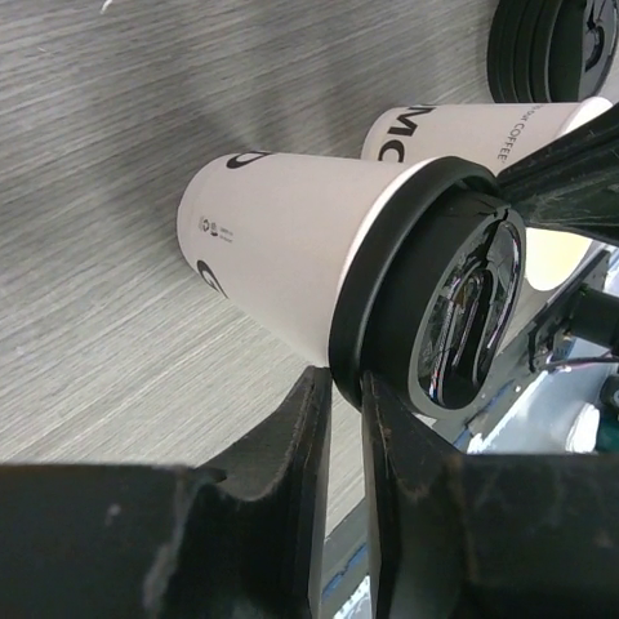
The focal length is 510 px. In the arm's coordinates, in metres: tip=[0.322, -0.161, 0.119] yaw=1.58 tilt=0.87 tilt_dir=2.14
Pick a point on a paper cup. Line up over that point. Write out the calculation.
Paper cup: pixel (495, 136)
Where the gripper would land: (281, 339)
Gap right in the picture ≈ 0.123 m
Gap up in the picture ≈ 0.055 m
Picture right, in the arm's axes = (cos(yaw), sin(yaw)) = (cos(1.58), sin(1.58)) = (-0.009, 1.000)
Picture up, in the arm's axes = (-sin(yaw), cos(yaw)) = (-1.000, -0.009)
Move = gap right × picture right + gap up × picture up = 0.123 × (-0.009, 1.000) + 0.055 × (-1.000, -0.009) = (-0.056, 0.123) m
Goal = tip + move = (0.322, -0.161) + (-0.056, 0.123) = (0.266, -0.038) m
Distance to move = √((-0.056)² + 0.123²) = 0.135 m
Already lined up (within 0.02 m)? 0.135 ≥ 0.02, so no
